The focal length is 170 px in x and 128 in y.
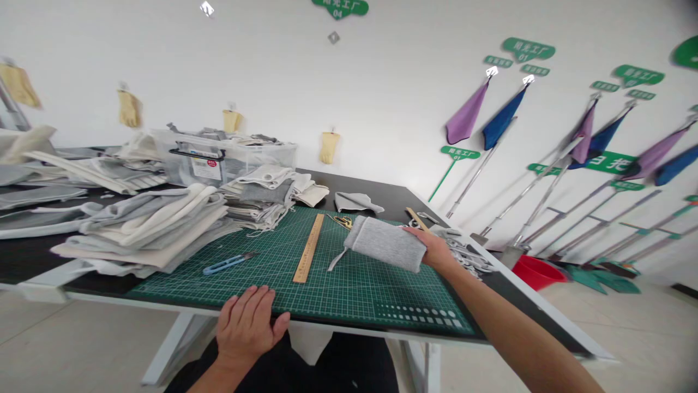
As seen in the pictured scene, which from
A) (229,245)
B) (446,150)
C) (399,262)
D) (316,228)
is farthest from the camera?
(446,150)

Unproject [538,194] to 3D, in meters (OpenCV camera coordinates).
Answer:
(1.747, -0.010, 1.512)

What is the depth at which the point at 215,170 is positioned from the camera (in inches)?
25.28

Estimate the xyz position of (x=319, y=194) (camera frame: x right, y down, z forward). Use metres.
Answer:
(-0.122, -0.003, 0.781)

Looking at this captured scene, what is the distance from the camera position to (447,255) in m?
0.322

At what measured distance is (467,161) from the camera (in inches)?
54.59

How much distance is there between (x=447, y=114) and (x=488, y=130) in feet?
1.070

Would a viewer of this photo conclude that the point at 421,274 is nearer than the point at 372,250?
No

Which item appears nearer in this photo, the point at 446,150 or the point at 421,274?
the point at 421,274

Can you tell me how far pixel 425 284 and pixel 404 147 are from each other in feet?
4.373

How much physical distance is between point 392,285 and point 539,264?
6.617ft

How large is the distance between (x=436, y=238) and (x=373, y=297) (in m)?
0.209

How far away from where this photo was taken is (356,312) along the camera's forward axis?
311 mm

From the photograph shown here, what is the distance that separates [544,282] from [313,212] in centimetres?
235.4

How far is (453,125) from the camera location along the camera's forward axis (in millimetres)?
1203

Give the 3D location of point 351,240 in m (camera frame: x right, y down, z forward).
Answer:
(0.013, 0.137, 0.383)

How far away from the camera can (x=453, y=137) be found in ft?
4.060

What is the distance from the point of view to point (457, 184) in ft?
4.840

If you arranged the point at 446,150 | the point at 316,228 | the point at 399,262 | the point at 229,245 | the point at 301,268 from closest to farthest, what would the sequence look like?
1. the point at 399,262
2. the point at 301,268
3. the point at 229,245
4. the point at 316,228
5. the point at 446,150

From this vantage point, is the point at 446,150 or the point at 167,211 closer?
the point at 167,211

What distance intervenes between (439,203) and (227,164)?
5.316 ft

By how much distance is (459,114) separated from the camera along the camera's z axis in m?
1.168

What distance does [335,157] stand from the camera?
141.0 cm
